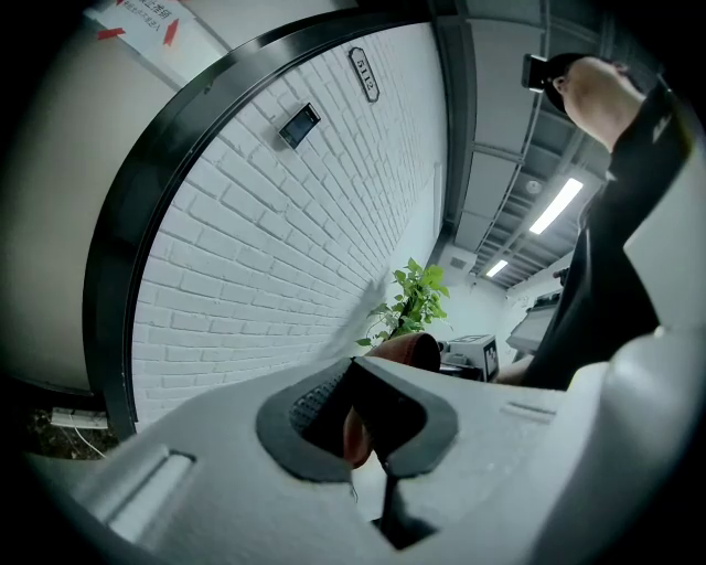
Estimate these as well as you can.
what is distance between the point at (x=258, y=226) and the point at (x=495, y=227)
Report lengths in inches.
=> Roughly 159.6 inches in a straight line.
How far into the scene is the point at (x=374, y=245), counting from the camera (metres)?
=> It's about 1.103 metres away.
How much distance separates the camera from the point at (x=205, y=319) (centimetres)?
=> About 39.9 centimetres.
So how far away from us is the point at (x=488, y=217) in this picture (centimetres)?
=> About 224.7 centimetres from the camera.
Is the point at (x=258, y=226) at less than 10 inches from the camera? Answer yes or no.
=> no
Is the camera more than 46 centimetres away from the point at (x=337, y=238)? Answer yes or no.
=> yes
